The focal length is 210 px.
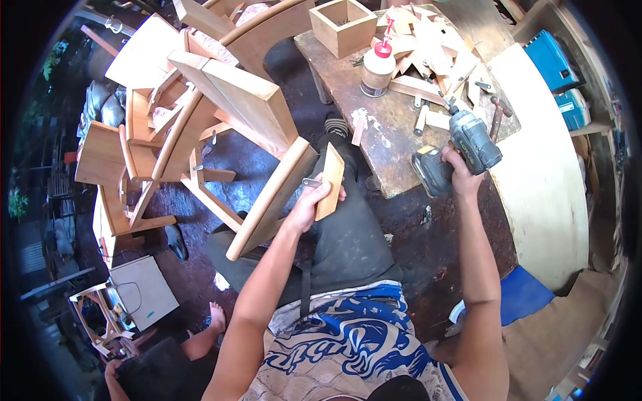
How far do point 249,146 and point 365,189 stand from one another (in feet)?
2.253

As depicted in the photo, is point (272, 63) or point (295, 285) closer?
point (295, 285)

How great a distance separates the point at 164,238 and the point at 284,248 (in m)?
1.502

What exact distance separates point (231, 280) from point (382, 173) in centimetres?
52.3

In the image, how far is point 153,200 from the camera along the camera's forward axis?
1303mm

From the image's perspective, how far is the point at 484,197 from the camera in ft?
3.124

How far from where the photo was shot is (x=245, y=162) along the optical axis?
1105 millimetres

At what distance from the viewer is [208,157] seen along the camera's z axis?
114.9cm

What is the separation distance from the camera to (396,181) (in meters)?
0.503

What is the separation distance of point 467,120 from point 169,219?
160.1 centimetres

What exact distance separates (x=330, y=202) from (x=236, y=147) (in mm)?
931

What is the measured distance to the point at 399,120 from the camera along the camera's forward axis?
48.8 centimetres

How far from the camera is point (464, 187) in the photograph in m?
0.296

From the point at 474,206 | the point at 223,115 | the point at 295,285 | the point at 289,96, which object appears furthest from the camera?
the point at 289,96

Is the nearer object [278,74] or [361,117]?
[361,117]

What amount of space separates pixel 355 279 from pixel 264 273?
222 mm

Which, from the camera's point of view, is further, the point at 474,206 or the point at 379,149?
the point at 379,149

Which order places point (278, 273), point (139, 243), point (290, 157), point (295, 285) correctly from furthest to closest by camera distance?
1. point (139, 243)
2. point (295, 285)
3. point (290, 157)
4. point (278, 273)

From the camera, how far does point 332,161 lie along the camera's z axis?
14.09 inches

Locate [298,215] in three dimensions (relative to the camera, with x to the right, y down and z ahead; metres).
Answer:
(-0.047, 0.011, 0.388)

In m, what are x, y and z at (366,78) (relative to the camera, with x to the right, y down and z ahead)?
(0.104, -0.315, 0.411)

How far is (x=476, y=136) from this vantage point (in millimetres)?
229

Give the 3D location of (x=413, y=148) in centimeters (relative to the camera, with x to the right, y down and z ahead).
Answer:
(23.8, -16.2, 48.7)
